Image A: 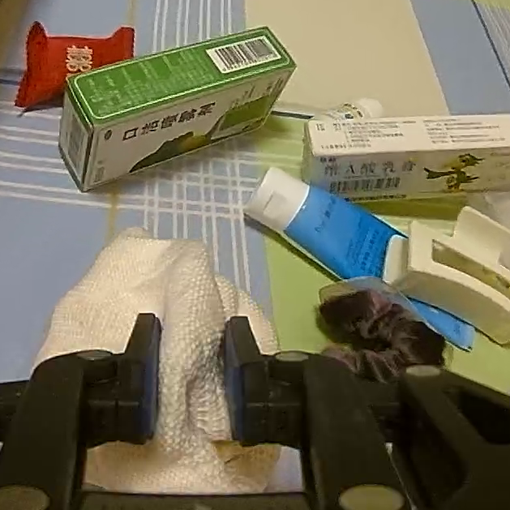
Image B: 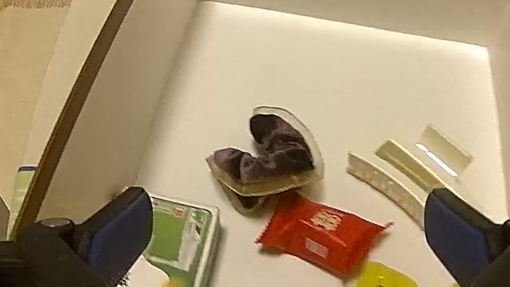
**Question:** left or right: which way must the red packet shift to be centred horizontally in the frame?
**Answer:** Left

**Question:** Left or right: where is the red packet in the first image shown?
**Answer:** Left

